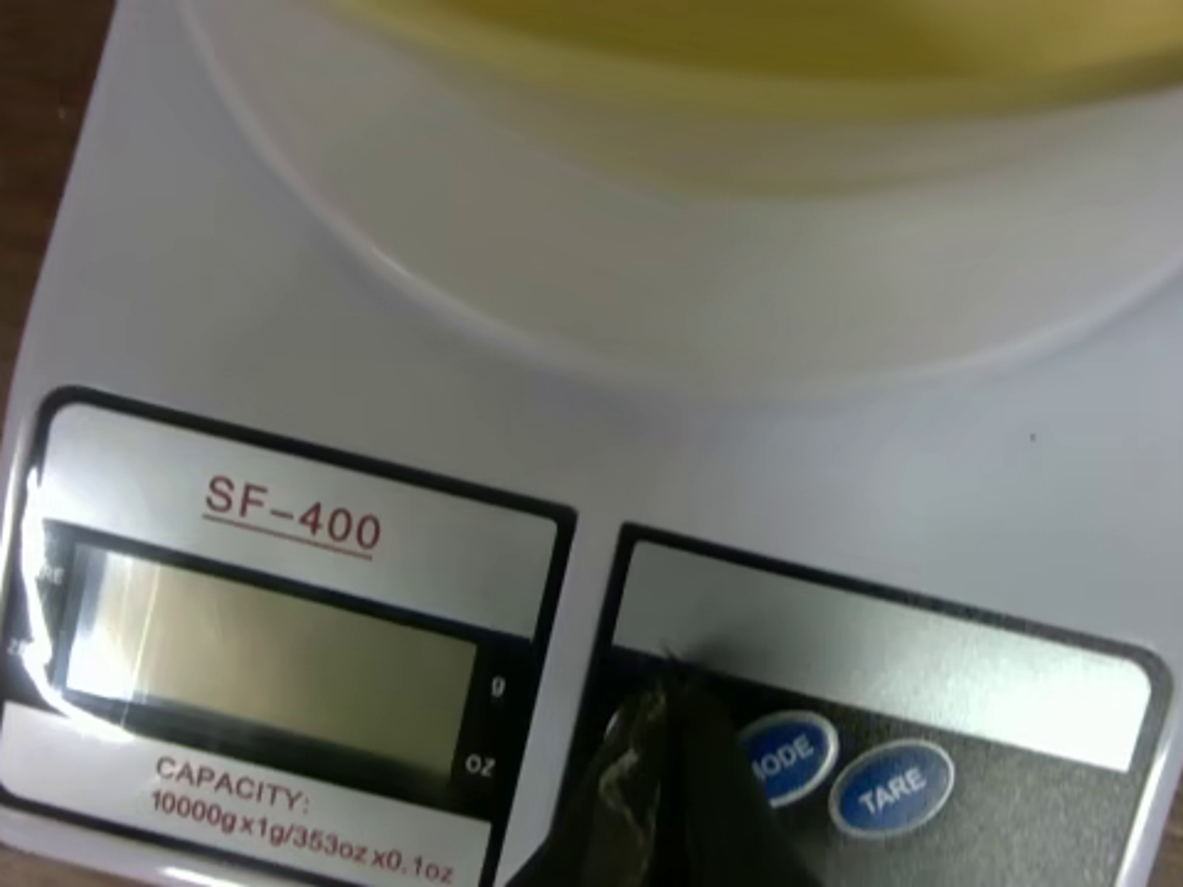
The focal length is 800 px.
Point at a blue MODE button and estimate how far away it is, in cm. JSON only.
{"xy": [780, 755], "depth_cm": 9.8}
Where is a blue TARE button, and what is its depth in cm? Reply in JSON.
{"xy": [890, 794], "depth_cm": 9.8}
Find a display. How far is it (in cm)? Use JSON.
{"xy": [269, 664], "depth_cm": 10.0}
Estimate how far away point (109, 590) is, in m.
0.100
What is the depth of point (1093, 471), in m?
0.095
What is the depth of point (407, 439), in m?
0.097
